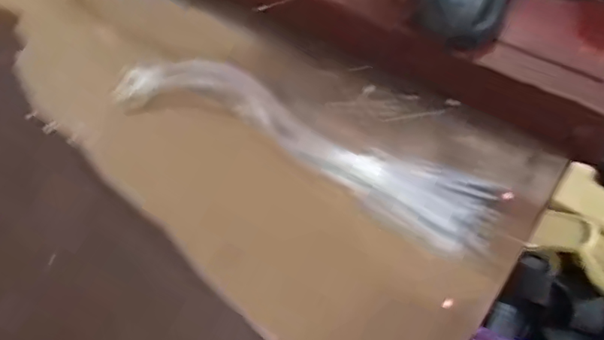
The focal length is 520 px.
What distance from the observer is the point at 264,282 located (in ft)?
1.447

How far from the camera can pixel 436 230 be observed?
45.4 centimetres

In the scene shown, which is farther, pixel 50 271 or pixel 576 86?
pixel 50 271

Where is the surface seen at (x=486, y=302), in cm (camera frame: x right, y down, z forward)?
(14.7, 10.5, 41.8)

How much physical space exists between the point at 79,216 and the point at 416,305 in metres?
0.370

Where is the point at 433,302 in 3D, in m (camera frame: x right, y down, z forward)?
(0.106, 0.106, 0.423)

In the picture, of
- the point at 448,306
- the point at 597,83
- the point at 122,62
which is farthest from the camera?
the point at 122,62

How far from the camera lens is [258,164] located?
0.509 m

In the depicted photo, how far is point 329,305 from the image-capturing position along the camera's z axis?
427 mm

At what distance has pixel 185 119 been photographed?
56.8 cm

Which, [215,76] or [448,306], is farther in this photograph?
[215,76]

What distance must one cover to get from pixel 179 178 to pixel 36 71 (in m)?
0.239

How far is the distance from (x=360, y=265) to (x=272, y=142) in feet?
0.511

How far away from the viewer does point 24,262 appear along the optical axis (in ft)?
1.789

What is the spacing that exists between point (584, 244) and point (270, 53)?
0.921m

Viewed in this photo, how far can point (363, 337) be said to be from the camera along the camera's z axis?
1.357 ft

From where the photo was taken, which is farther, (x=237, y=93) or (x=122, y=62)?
(x=122, y=62)

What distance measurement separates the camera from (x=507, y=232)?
1.474 ft

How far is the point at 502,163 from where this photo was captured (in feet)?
1.631

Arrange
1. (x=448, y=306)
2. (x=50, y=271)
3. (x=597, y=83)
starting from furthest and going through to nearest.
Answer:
(x=50, y=271)
(x=597, y=83)
(x=448, y=306)

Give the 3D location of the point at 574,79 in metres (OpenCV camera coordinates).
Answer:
(0.245, -0.081, 0.471)

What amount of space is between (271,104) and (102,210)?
21.6 centimetres

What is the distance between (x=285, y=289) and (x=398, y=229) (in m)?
0.110
